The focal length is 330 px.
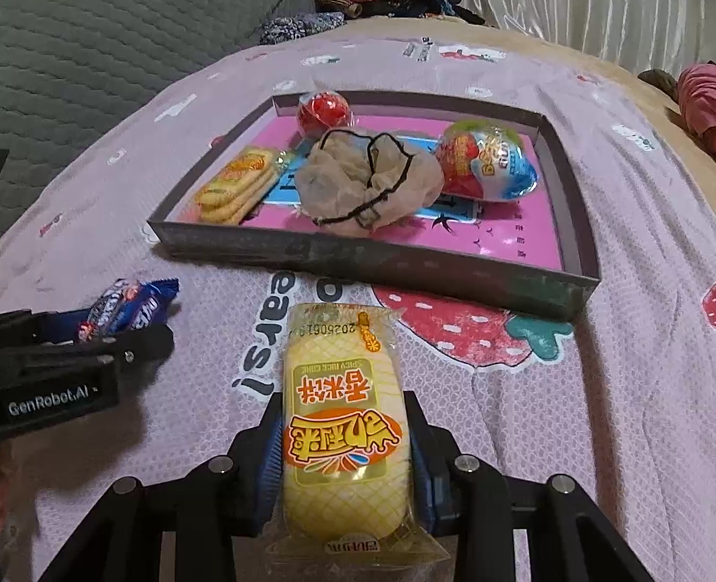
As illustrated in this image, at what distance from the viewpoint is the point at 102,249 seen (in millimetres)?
238

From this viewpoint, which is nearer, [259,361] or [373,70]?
[259,361]

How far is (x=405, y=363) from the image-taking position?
156 mm

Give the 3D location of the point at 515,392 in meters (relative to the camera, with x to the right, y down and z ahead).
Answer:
(0.075, 0.047, 0.139)

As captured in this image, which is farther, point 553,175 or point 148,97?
point 148,97

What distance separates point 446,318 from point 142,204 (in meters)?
0.30

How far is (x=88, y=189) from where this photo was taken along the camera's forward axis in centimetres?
32.0

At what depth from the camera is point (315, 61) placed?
497 mm

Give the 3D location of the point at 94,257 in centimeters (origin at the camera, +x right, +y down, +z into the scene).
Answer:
(-24.0, -3.6, 23.2)

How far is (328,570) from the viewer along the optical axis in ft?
0.30

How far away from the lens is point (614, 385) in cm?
12.6

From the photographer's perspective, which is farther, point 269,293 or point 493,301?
point 269,293

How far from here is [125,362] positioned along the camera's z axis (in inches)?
4.92

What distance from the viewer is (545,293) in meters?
0.16

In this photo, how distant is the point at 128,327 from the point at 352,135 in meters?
0.19

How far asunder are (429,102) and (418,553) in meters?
0.36

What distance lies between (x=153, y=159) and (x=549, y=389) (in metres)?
0.46

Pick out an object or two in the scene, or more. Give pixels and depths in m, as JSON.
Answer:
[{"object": "yellow rice-cake pack", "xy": [342, 424], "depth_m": 0.093}]
